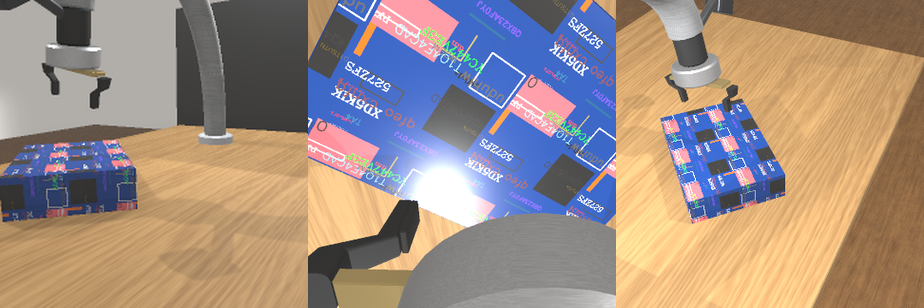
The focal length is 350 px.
Query: I want to know how far point (388, 25) is from the camera. Report lengths in cm.
Result: 18.5 cm
Query: Camera-to-box located at (489, 106) range? Report lengths in cm.
Result: 21.0 cm
Query: closer one? point (514, 107) / point (567, 222)
Result: point (567, 222)
Query: Point (434, 157) is how far from the camera? Report lengths in cm.
Result: 22.4 cm
Query: Quick one: depth of point (449, 87)? Report lengths in cm.
Result: 20.3 cm
Query: Say how far point (449, 87) is from the box located at (489, 106). Report lengths in cm.
Result: 2.6 cm
